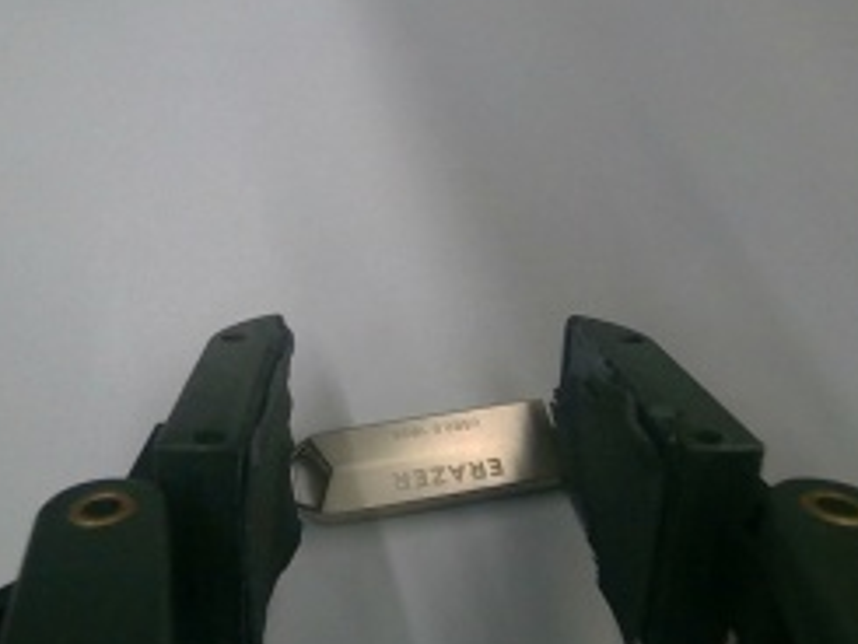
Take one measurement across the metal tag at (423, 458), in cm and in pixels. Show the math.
Actual size ≈ 1.3 cm
Edge pixels: (417, 416), (431, 506)
Size in pixels = sqrt((431 - 417)^2 + (506 - 416)^2) = 91 px
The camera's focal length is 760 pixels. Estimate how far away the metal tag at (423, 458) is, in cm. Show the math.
Depth = focal length * actual size / size in pixels = 760 * 1.3 / 91 = 10.9 cm
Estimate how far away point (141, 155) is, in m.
0.140
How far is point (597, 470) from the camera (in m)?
0.084
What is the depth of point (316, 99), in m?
0.147
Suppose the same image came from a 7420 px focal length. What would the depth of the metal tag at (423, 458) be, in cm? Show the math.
Depth = focal length * actual size / size in pixels = 7420 * 1.3 / 91 = 106.0 cm
